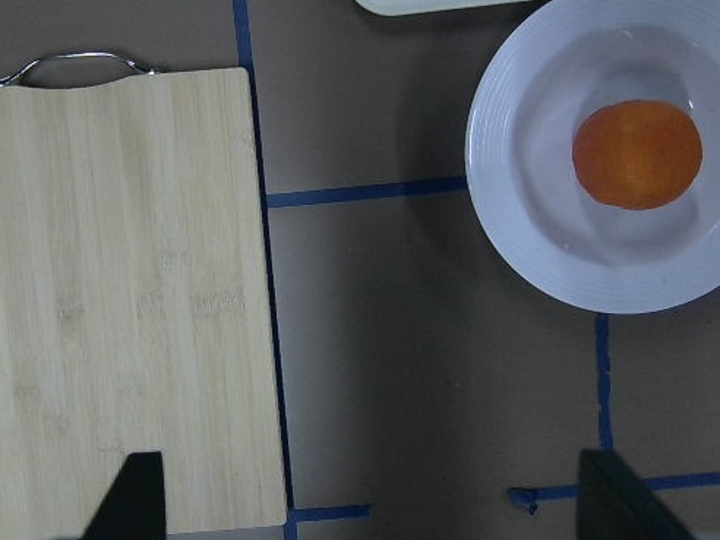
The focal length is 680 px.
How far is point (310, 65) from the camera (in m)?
0.478
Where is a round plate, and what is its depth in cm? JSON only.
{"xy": [609, 43], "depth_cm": 45.5}
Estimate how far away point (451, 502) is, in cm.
51.1
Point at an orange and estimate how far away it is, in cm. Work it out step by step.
Position in the image: (635, 148)
Edge pixels: (637, 100), (637, 210)
Apparent span = 210 − 100 = 110 px
Real span ≈ 6.8 cm
Depth = focal length × real span ÷ apparent span = 680 × 6.8 ÷ 110 = 42.0 cm
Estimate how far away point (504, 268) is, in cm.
49.3
